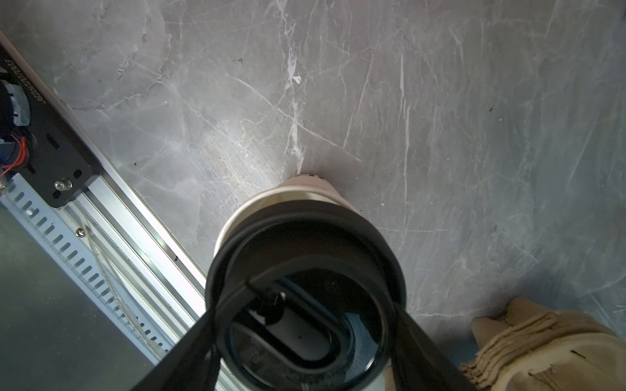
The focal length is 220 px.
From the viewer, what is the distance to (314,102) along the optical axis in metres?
0.200

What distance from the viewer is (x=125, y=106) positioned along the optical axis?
0.692 feet

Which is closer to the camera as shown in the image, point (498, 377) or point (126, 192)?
point (498, 377)

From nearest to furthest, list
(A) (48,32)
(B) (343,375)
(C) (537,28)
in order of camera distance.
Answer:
1. (B) (343,375)
2. (C) (537,28)
3. (A) (48,32)

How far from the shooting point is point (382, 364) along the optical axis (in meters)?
0.088

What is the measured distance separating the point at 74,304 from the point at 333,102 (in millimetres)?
374

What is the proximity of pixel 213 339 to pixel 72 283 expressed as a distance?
11.97 inches

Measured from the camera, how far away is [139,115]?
0.695ft

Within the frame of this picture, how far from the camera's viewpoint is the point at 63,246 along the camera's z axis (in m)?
0.249

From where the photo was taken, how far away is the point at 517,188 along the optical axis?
0.678 feet

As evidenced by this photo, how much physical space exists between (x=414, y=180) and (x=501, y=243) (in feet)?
0.362

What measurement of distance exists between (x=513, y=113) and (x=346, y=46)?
15.7 cm

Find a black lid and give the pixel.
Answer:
(305, 237)

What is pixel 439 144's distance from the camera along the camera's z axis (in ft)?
0.662

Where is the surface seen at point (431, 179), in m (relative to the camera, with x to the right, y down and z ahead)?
(0.119, -0.010, 0.209)

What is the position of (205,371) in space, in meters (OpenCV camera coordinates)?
(-0.036, 0.061, 0.079)

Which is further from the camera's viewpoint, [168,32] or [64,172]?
[64,172]

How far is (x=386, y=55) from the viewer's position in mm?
189
